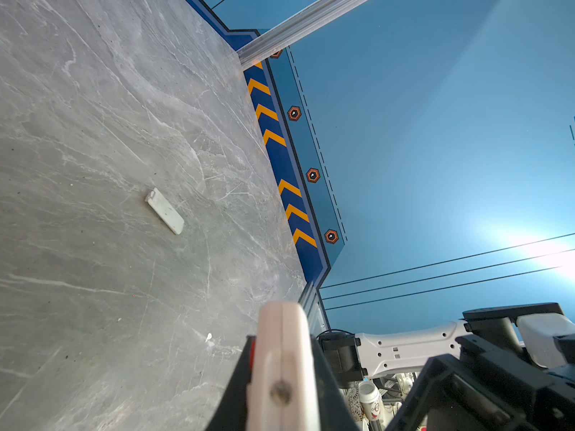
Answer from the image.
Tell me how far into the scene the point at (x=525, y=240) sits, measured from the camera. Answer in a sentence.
The point at (x=525, y=240) appears at a camera distance of 65.7 centimetres.

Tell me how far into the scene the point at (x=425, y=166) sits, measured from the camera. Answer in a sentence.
The point at (x=425, y=166) appears at a camera distance of 69.9 centimetres.

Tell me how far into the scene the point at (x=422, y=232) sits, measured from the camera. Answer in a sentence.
The point at (x=422, y=232) appears at a camera distance of 72.6 centimetres.

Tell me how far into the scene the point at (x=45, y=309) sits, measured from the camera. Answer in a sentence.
The point at (x=45, y=309) appears at a camera distance of 17.6 centimetres.

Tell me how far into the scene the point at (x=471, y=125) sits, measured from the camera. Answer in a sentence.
The point at (x=471, y=125) appears at a camera distance of 65.5 centimetres.

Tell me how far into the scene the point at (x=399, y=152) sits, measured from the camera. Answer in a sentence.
The point at (x=399, y=152) appears at a camera distance of 71.3 centimetres.

